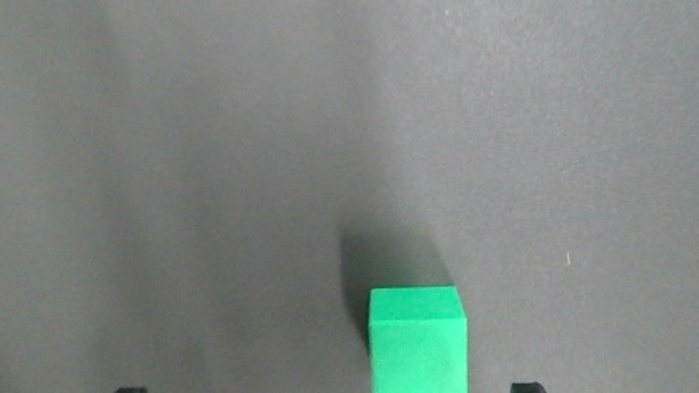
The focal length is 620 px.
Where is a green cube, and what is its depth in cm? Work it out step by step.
Pixel: (417, 322)
Endpoints: (370, 348), (466, 348)
Span in the image = 466 - 370 = 96 px
Physical span ≈ 3.5 cm
Distance = focal length × physical span / span in the image = 620 × 3.5 / 96 = 22.6 cm
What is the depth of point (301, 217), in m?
0.248
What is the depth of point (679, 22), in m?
0.233
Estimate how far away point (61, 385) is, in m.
0.261
